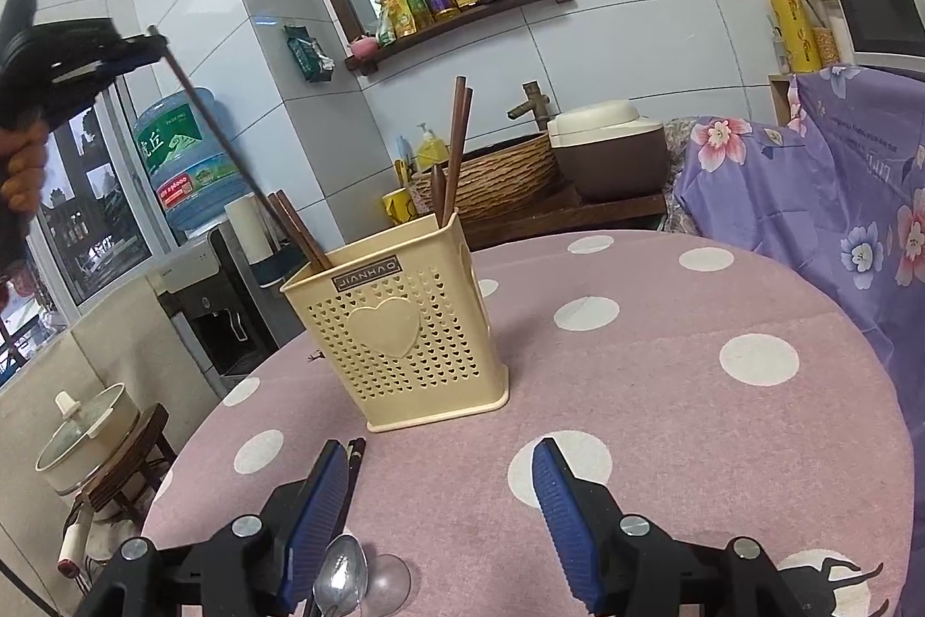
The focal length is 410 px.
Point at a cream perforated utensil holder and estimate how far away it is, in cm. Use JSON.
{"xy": [397, 318], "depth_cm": 29.4}
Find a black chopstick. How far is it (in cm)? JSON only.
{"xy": [312, 616], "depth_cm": 20.6}
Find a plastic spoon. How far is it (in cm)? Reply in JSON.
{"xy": [389, 574], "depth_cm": 22.5}
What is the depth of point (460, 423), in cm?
33.1
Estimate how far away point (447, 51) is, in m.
1.008
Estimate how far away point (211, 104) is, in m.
0.862
